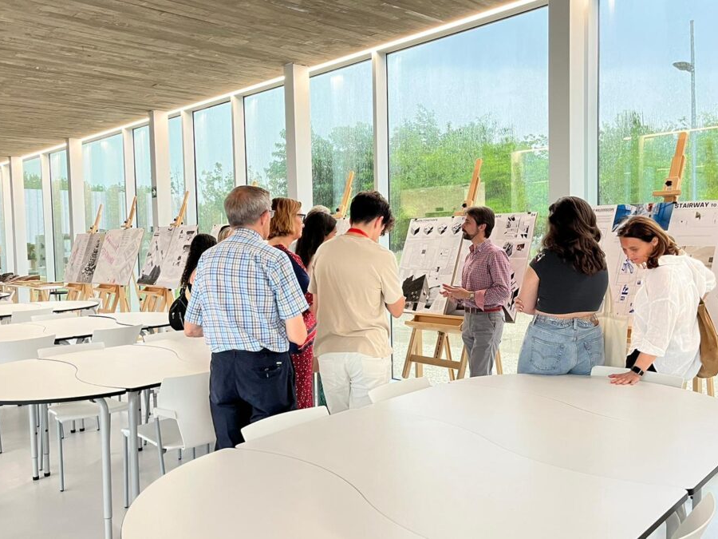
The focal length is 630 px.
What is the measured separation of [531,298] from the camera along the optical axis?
336 centimetres

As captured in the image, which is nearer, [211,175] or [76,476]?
[76,476]

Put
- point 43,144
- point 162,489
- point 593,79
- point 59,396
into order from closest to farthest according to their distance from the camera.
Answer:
point 162,489
point 59,396
point 593,79
point 43,144

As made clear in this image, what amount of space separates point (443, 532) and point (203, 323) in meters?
1.67

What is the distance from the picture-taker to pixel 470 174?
250 inches

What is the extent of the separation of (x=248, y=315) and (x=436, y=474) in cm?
120

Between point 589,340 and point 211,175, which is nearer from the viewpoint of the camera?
point 589,340

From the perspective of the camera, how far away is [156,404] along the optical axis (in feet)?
10.8

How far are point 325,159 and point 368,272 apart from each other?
4621 millimetres

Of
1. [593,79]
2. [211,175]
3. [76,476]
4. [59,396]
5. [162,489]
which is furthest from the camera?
[211,175]

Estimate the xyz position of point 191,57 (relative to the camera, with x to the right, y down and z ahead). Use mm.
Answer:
(-1816, -2285, 6697)

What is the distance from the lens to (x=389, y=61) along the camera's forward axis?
7.00m

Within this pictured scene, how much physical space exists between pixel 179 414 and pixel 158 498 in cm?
135

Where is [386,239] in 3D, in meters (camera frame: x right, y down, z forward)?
(0.31, -0.35, 7.21)

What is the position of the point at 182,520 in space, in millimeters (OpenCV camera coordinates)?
(-483, 684, 1691)

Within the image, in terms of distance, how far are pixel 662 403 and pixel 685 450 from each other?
65cm

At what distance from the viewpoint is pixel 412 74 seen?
22.3 feet

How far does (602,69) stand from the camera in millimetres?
5374

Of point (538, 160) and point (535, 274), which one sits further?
point (538, 160)

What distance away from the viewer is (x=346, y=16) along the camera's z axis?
565cm

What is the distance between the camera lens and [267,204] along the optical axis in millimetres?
2940

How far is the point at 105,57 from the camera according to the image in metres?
6.50

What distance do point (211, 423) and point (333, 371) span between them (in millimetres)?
704
